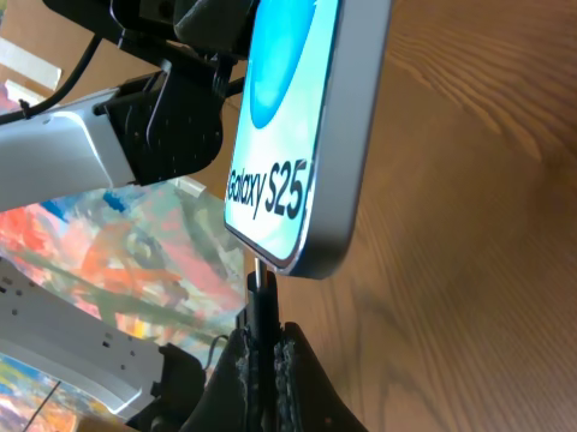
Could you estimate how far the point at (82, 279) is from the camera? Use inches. 40.9 inches
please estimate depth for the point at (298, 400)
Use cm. 6.6 centimeters
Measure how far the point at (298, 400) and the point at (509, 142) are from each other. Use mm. 387 millimeters
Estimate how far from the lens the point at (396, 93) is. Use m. 0.597 meters
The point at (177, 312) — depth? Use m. 1.136 meters
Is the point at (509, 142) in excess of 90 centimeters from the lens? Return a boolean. false
